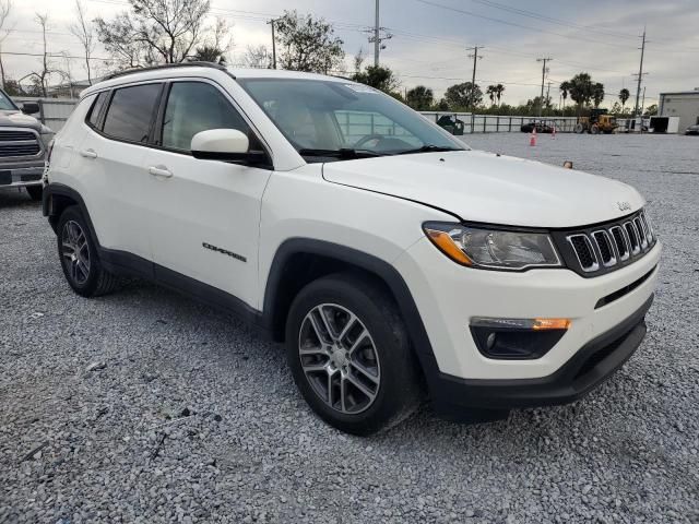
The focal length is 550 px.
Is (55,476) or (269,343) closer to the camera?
(55,476)

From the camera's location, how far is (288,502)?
2311 mm

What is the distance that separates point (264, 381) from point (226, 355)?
472 mm

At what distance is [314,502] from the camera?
7.59 feet

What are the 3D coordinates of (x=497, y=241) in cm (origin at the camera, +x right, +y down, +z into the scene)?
(58, -8, 219)

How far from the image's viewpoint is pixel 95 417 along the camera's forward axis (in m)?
2.89

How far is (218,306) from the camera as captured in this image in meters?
3.30

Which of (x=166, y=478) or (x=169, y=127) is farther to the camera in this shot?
(x=169, y=127)

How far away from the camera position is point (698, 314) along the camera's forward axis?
14.2 ft

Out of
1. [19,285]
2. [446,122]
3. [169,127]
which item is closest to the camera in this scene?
[169,127]

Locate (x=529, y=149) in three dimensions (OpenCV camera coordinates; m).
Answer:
(8.38, -5.27, 25.86)

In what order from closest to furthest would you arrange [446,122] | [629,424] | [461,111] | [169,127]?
[629,424]
[169,127]
[446,122]
[461,111]

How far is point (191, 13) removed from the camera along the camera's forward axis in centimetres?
3934

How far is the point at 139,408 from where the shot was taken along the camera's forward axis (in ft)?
9.80

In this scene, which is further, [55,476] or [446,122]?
[446,122]

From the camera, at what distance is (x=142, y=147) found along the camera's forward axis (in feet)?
12.3

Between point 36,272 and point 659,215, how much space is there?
8335 millimetres

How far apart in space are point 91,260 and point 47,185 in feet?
2.89

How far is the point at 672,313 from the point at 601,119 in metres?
50.9

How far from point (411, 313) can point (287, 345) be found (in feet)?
2.81

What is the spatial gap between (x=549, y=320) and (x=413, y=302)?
1.76 ft

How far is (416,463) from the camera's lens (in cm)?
256

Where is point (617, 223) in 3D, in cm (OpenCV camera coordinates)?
(122, -18, 253)
